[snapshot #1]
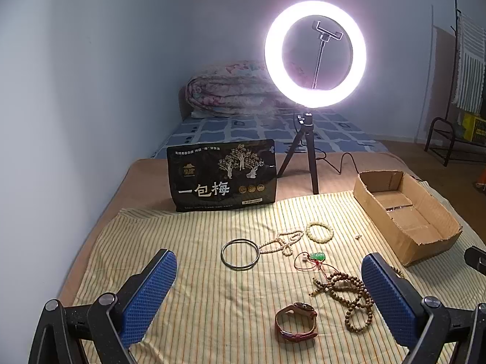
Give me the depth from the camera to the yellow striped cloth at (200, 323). 27.4 cm
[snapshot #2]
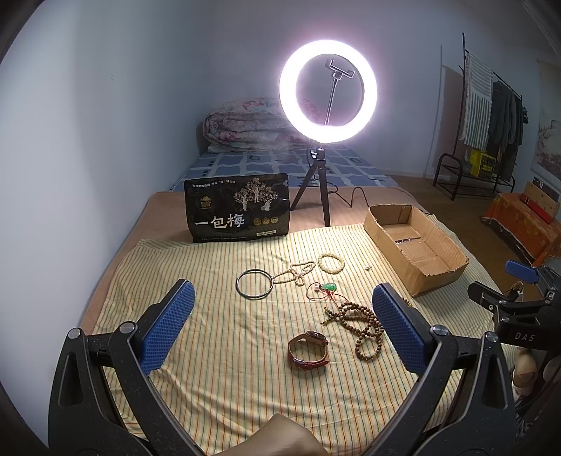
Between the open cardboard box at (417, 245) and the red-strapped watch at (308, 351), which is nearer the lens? the red-strapped watch
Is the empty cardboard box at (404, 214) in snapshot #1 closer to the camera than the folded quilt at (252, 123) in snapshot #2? yes
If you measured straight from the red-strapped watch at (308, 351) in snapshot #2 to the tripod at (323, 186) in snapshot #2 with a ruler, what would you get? 40.2 cm
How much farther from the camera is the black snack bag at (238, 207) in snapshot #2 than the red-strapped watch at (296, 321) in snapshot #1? 19.4 cm
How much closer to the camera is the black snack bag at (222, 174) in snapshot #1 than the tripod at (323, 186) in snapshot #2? 7.5 cm
